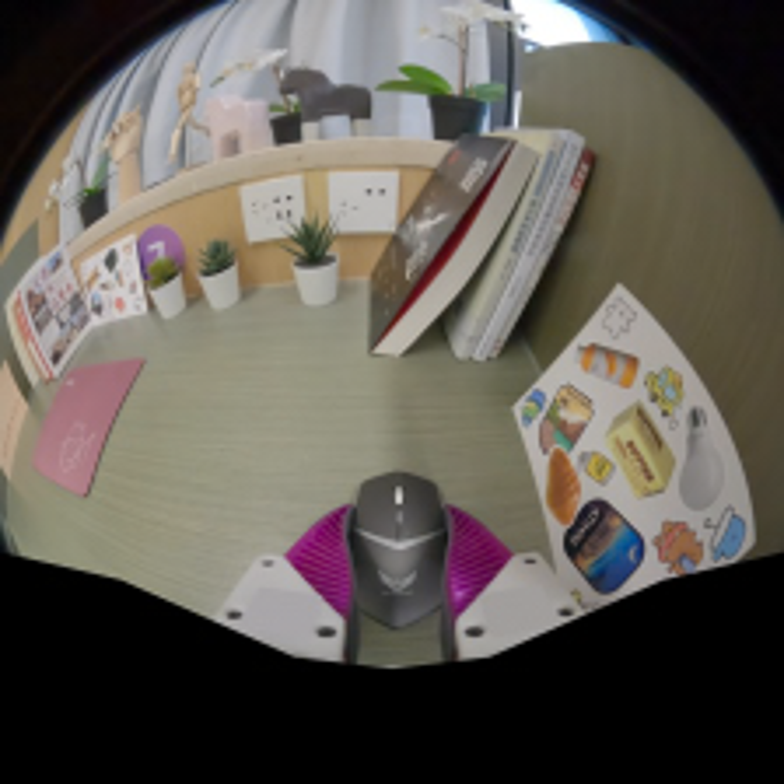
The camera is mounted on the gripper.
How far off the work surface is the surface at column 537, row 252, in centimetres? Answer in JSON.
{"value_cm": 12.5}
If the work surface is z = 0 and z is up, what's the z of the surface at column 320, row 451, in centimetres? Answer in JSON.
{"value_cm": 0.0}
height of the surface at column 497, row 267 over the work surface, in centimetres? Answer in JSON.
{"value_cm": 10.5}
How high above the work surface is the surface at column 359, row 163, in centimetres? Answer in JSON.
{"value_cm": 17.4}
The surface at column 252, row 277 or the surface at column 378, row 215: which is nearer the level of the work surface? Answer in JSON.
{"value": "surface at column 252, row 277"}
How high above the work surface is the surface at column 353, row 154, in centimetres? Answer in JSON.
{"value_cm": 18.8}
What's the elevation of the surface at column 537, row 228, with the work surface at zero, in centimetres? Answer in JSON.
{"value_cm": 14.8}
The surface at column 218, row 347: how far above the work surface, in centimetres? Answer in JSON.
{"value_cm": 0.0}
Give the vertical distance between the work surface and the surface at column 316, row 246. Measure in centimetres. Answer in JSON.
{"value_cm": 7.6}
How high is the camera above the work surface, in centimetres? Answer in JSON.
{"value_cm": 20.6}
